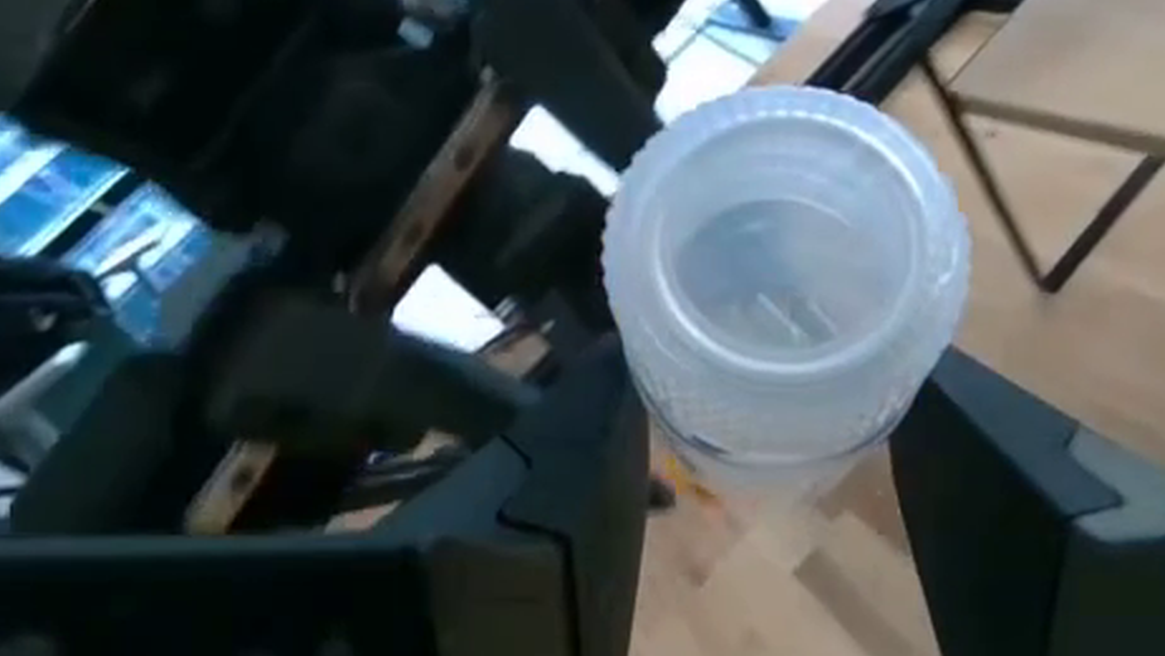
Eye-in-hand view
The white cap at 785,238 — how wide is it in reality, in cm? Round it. 3
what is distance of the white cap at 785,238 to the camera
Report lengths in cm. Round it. 8
